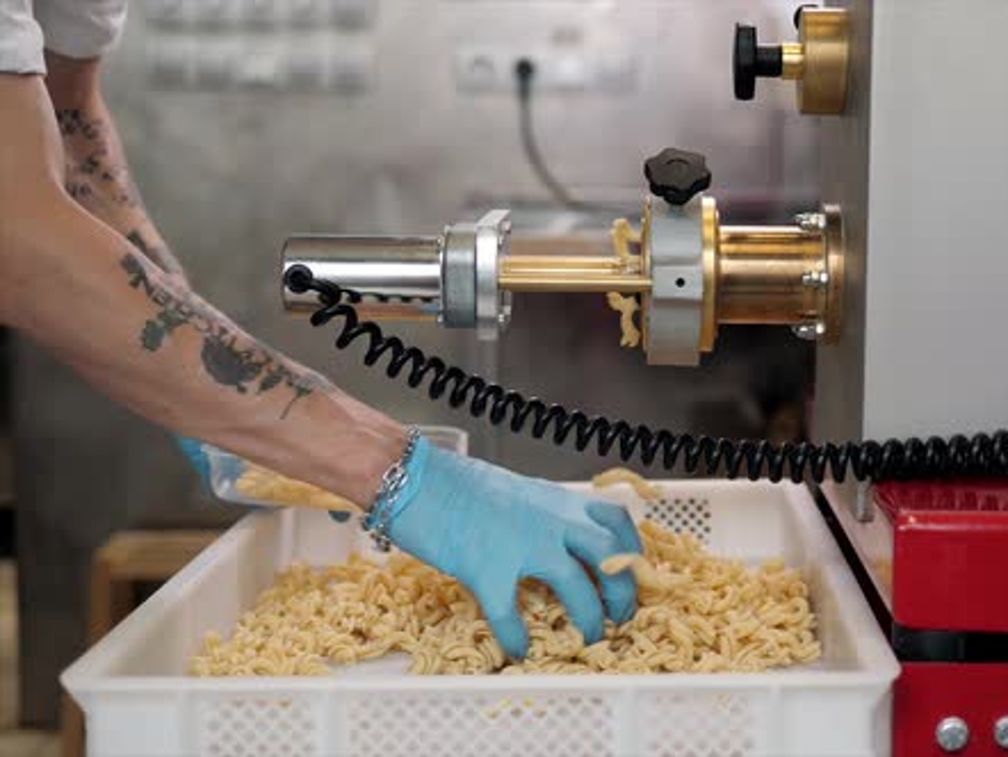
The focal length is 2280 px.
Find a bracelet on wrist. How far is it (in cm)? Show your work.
Location: (388, 495)
Edges: (375, 548), (413, 427)
Size in pixels = sqrt((413 - 375)^2 + (548 - 427)^2) = 127 px
Real size ≈ 6.9 cm
Depth = focal length * real size / size in pixels = 2280 * 6.9 / 127 = 123.9 cm
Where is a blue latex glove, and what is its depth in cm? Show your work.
Location: (514, 541)
Edges: (402, 491), (635, 596)
Size in pixels = sqrt((635 - 402)^2 + (596 - 491)^2) = 256 px
Real size ≈ 13.7 cm
Depth = focal length * real size / size in pixels = 2280 * 13.7 / 256 = 122.0 cm
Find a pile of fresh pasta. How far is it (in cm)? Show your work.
Location: (464, 641)
Edges: (208, 637), (810, 609)
Size in pixels = sqrt((810 - 208)^2 + (637 - 609)^2) = 603 px
Real size ≈ 33.0 cm
Depth = focal length * real size / size in pixels = 2280 * 33.0 / 603 = 124.8 cm
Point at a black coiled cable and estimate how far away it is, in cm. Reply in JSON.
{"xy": [760, 450], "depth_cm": 129.4}
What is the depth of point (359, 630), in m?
1.259
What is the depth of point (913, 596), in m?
1.122
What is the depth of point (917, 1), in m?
1.208
